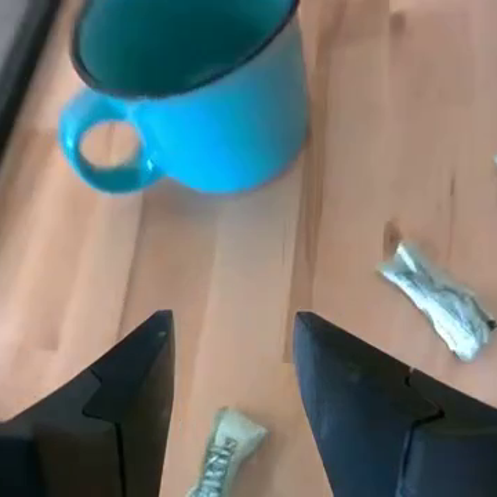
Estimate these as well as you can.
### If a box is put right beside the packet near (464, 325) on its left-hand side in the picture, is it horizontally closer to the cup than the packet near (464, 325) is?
Yes.

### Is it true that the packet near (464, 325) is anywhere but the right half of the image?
No.

